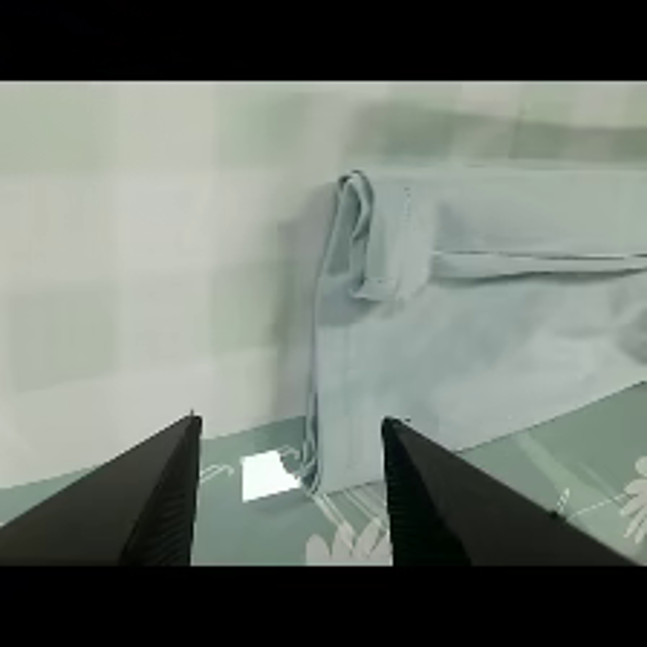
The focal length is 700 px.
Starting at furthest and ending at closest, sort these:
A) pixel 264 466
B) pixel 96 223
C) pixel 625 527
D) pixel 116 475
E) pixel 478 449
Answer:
pixel 625 527
pixel 478 449
pixel 264 466
pixel 96 223
pixel 116 475

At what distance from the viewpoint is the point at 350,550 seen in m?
0.384

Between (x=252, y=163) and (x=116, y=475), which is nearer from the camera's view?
(x=116, y=475)

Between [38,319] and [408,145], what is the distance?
0.572 feet

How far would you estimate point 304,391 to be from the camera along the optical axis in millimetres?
329

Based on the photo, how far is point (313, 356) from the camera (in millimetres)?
325

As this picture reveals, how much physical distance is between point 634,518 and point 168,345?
42.2 centimetres

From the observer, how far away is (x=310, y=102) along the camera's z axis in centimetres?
28.0

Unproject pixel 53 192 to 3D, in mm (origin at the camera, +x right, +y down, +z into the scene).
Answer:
(-87, -50, 243)

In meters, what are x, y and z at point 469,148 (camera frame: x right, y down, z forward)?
(0.080, -0.088, 0.330)

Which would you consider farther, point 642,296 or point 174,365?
point 642,296

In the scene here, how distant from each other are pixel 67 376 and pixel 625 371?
1.183 ft

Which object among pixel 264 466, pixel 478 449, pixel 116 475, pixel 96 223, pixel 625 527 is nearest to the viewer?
pixel 116 475

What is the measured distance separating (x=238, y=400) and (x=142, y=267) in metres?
0.078

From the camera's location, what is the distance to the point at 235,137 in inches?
10.60

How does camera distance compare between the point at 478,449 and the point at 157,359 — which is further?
the point at 478,449

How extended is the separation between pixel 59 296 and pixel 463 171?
0.195 meters

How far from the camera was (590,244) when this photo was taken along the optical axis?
39.9 cm

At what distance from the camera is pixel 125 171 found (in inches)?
9.94

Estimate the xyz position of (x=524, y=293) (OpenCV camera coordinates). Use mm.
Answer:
(124, -23, 385)

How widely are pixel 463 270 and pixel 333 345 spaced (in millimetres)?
82

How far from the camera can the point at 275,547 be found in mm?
355

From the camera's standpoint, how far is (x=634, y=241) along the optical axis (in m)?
0.416
